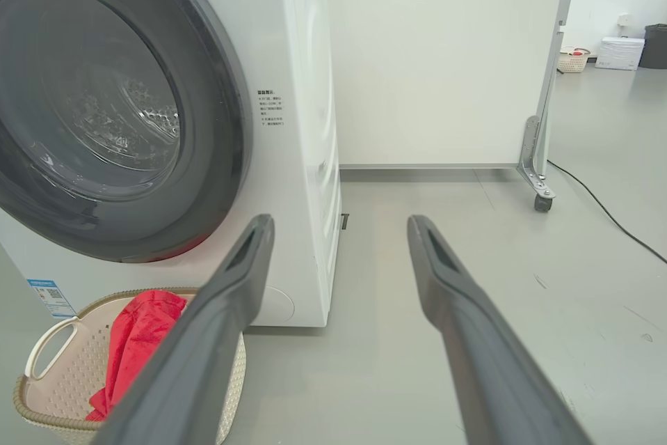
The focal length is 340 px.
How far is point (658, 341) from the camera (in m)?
0.593
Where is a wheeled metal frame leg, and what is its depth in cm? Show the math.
Position in the image: (545, 195)
Edges: (525, 127), (542, 211)
Apparent span = √((542 - 525)² + (211 - 127)²) = 86 px
Actual span ≈ 26.3 cm
Distance = focal length · actual span / apparent span = 340 · 26.3 / 86 = 104.0 cm
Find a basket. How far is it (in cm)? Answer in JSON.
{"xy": [51, 397], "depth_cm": 47.1}
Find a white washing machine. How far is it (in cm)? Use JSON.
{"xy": [119, 63], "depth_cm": 44.5}
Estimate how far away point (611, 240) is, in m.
0.843
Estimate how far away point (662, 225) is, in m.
0.872
